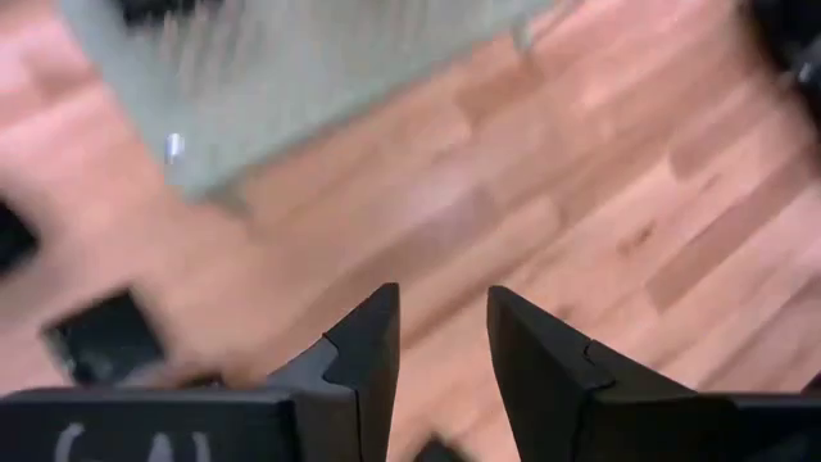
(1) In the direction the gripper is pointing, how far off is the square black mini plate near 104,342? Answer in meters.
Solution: 0.151
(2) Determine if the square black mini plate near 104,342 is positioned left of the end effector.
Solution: yes
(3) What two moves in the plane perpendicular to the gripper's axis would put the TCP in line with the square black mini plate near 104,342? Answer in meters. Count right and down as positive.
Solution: [-0.230, 0.116]
